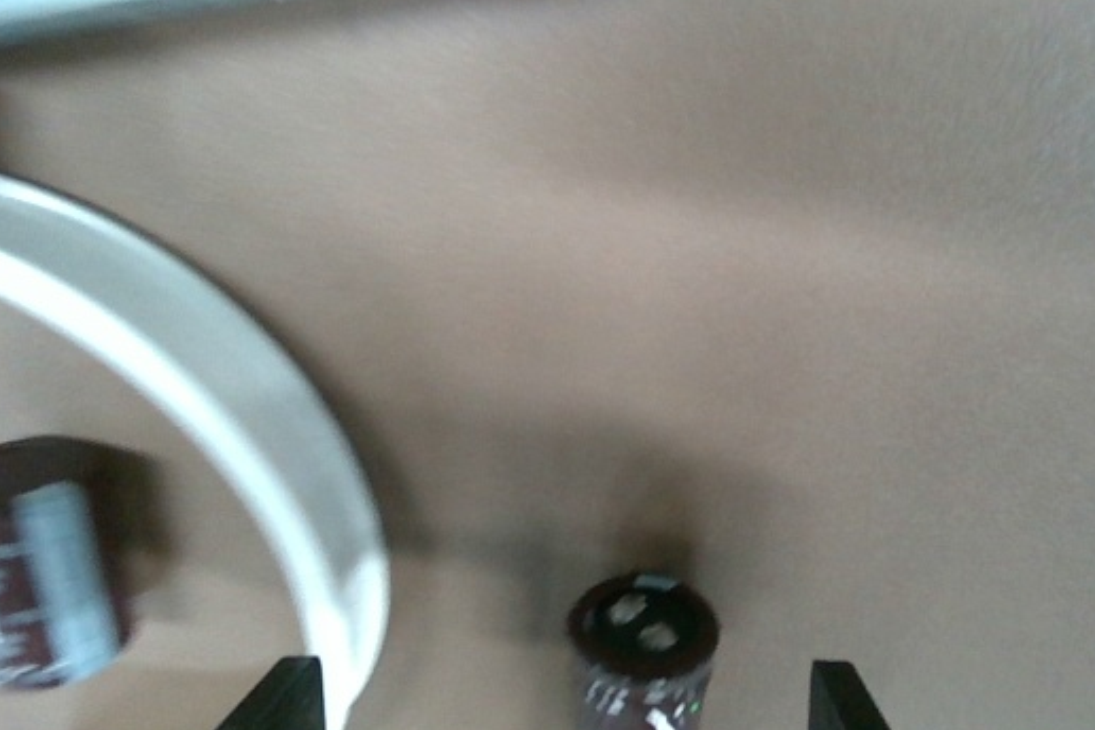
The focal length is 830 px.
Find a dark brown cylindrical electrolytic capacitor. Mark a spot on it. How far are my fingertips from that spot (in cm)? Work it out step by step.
Where the fingertips would meet: at (566, 704), depth ≈ 16.4 cm
Dark brown cylindrical electrolytic capacitor: at (20, 510), depth ≈ 15.5 cm
Ahead = object depth − fingertip depth = 15.5 − 16.4 = -0.9 cm
Right of the fingertips ≈ -10.4 cm
Down from the fingertips ≈ -4.0 cm
Distance = √(ahead² + right² + down²) = √((-0.9)² + (-10.4)² + (-4.0)²) = 11.2 cm
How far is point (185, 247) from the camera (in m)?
0.154
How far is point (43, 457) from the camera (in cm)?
16.9
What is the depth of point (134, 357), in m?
0.134
